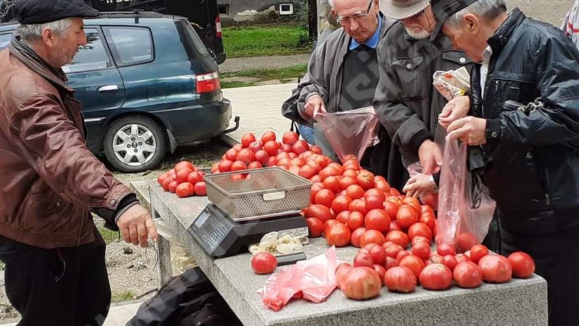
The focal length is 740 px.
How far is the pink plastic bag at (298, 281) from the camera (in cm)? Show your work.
Edge pixels: (261, 297), (339, 263)
Real size ≈ 27.9 cm
Apparent size = √((339 - 261)² + (297 - 263)²) = 85 px
Depth = focal length · real size / apparent size = 740 · 27.9 / 85 = 242.9 cm
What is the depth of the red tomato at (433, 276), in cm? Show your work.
Edge pixels: (418, 277), (452, 277)
Real size ≈ 11.0 cm
Apparent size = 452 - 418 = 34 px
Depth = focal length · real size / apparent size = 740 · 11.0 / 34 = 239.4 cm
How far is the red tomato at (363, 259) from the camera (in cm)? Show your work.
Edge pixels: (353, 260), (373, 260)
Real size ≈ 6.7 cm
Apparent size = 373 - 353 = 20 px
Depth = focal length · real size / apparent size = 740 · 6.7 / 20 = 247.9 cm
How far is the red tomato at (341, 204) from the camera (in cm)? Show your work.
Edge pixels: (330, 205), (349, 205)
Real size ≈ 7.6 cm
Apparent size = 349 - 330 = 19 px
Depth = focal length · real size / apparent size = 740 · 7.6 / 19 = 296.0 cm
